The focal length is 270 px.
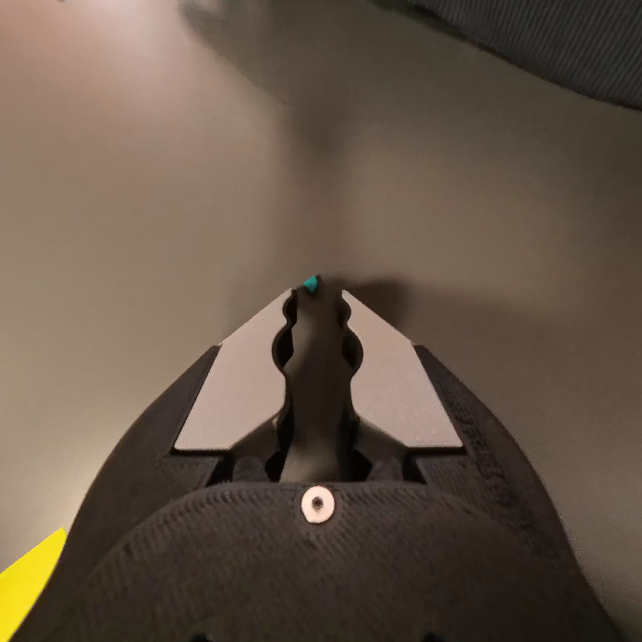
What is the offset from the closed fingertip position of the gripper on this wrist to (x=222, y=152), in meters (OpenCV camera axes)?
(-0.067, -0.100, 0.031)

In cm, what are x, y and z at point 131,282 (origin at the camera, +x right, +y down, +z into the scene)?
(-11.2, -2.3, 15.9)

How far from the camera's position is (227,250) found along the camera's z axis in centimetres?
16.4

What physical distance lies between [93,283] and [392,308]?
17.5 cm

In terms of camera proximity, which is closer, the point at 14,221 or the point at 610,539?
the point at 610,539

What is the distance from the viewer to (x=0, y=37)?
8.48 inches

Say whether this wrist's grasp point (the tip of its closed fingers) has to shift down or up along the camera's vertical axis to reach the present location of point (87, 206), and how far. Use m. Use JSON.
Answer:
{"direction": "up", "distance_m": 0.059}

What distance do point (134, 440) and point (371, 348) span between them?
72 millimetres

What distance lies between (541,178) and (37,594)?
13.63 inches

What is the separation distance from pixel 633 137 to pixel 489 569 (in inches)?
11.13

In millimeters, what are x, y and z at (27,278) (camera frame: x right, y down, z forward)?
(-174, -25, 160)

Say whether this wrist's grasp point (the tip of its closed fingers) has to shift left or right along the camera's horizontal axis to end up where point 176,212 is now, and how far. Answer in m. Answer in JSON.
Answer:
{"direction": "left", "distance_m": 0.092}

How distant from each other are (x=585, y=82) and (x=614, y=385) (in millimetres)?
219

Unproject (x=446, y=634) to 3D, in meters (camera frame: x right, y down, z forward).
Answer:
(0.017, 0.043, 0.037)

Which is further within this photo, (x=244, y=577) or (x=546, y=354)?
(x=546, y=354)

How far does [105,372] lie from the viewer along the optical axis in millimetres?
145

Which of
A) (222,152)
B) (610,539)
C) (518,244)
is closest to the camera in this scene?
(610,539)

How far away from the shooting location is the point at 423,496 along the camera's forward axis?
5.1 centimetres

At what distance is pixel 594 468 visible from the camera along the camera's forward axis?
0.423 feet

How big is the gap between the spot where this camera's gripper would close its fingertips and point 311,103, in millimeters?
148

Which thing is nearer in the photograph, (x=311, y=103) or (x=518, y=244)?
(x=518, y=244)

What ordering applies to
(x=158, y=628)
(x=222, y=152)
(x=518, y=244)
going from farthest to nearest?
(x=222, y=152) > (x=518, y=244) > (x=158, y=628)

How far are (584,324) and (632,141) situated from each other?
14.2 centimetres

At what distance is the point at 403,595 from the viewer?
0.132 ft

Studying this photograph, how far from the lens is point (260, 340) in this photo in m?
0.097

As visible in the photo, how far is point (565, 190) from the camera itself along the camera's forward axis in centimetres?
17.2

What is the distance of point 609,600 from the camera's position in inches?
4.53
